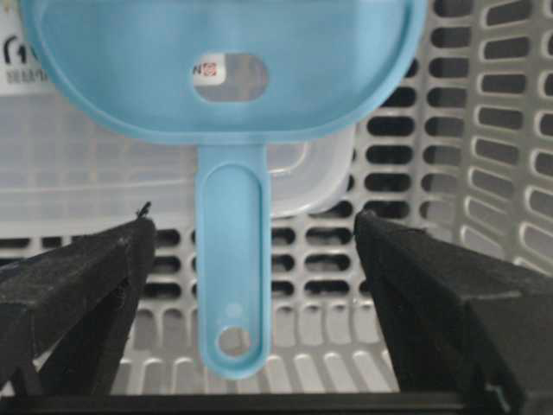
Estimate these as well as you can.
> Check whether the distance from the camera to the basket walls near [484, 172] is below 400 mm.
yes
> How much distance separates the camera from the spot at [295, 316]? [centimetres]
~28.8 cm
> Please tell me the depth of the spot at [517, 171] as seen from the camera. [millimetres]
~227 mm
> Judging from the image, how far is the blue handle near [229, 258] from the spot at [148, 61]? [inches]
~2.8 in
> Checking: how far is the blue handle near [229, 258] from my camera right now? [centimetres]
~19.1 cm
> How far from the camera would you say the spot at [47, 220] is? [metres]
~0.191 m
